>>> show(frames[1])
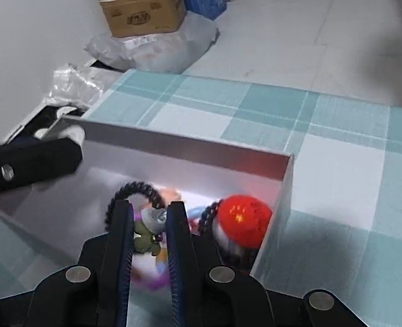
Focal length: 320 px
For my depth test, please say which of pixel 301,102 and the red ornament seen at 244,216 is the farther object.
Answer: Pixel 301,102
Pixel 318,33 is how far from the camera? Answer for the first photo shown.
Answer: 1119 millimeters
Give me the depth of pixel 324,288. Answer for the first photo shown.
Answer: 180 millimeters
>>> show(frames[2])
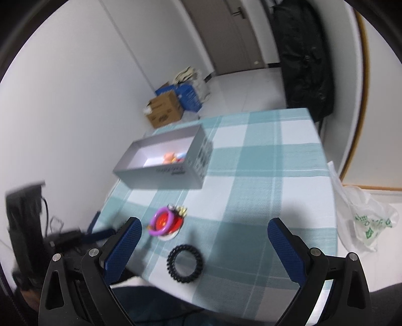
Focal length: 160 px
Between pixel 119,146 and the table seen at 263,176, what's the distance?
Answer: 1129 millimeters
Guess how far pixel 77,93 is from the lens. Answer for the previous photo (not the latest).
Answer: 1004 millimeters
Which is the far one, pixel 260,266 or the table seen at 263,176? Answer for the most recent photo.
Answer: The table seen at 263,176
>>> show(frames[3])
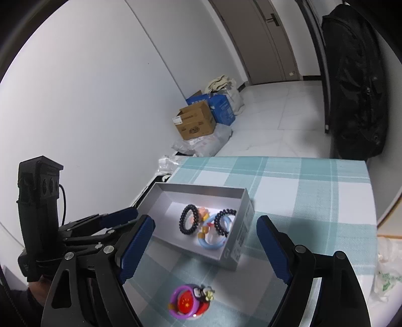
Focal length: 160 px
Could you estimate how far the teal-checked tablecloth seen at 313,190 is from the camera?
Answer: 202 millimeters
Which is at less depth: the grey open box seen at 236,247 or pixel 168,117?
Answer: The grey open box seen at 236,247
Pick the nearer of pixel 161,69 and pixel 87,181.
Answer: Pixel 87,181
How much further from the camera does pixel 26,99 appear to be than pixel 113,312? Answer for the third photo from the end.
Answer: 896 millimeters
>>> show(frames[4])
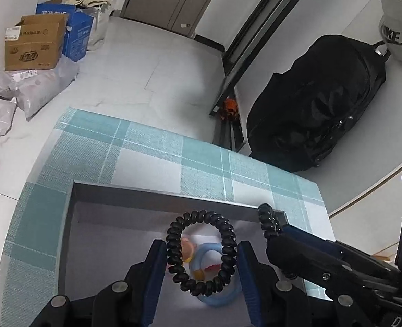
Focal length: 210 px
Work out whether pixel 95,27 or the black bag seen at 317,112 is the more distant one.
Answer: Pixel 95,27
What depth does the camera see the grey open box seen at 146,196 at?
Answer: 139 millimeters
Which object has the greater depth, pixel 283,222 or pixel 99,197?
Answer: Pixel 283,222
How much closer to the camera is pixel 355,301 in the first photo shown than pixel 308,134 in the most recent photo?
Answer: 293 millimeters
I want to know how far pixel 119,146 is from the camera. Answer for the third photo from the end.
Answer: 1042 millimeters
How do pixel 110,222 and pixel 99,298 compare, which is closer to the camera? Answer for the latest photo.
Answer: Pixel 99,298
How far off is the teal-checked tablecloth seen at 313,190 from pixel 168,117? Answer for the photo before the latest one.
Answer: 1192 millimeters
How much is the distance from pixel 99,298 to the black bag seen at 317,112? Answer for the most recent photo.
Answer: 505 millimeters
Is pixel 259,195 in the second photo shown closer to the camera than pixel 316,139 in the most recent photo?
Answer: Yes
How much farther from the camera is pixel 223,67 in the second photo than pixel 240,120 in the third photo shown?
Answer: 695 millimeters
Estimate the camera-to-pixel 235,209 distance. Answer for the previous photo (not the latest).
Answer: 237 millimeters
